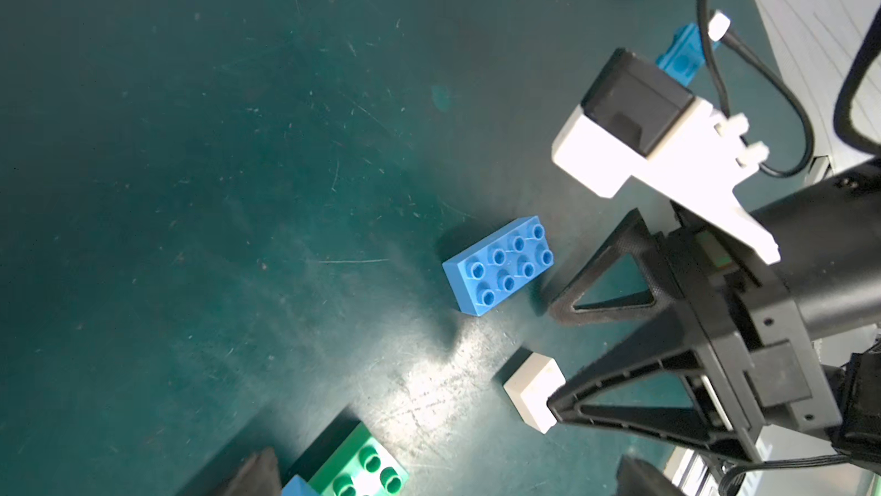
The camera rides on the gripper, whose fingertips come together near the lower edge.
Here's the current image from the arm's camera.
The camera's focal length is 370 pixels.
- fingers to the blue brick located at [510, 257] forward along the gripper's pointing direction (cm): 14.0
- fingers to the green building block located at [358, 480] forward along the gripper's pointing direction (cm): 5.4
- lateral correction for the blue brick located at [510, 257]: right
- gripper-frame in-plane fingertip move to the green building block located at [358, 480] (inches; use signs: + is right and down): [-1.7, 2.9]
